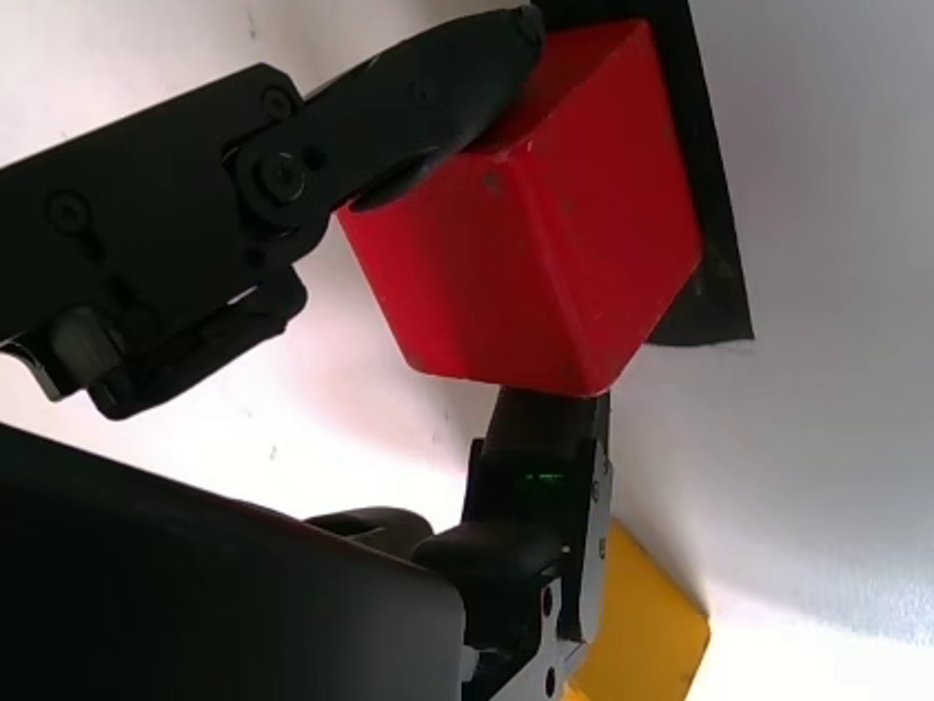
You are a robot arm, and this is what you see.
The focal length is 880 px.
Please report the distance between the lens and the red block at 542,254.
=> 12.7 cm
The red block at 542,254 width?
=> 6.2 cm
